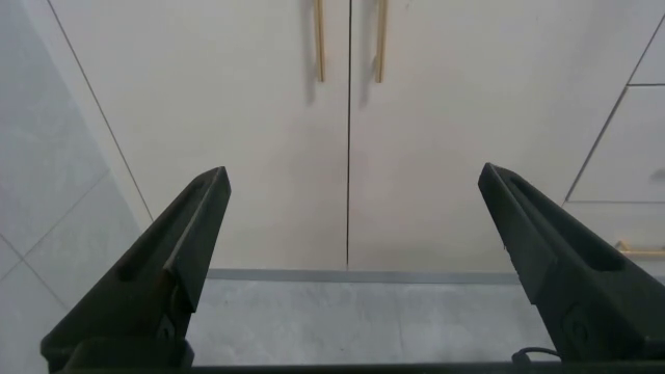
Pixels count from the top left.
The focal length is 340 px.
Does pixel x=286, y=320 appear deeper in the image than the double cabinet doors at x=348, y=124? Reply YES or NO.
YES
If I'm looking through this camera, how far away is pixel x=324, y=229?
roughly 68.9 centimeters
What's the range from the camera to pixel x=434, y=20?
roughly 44.4 centimeters
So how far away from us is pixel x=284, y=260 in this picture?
roughly 75.5 centimeters
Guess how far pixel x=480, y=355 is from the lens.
roughly 73.0 centimeters
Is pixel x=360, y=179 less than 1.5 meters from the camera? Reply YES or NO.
YES
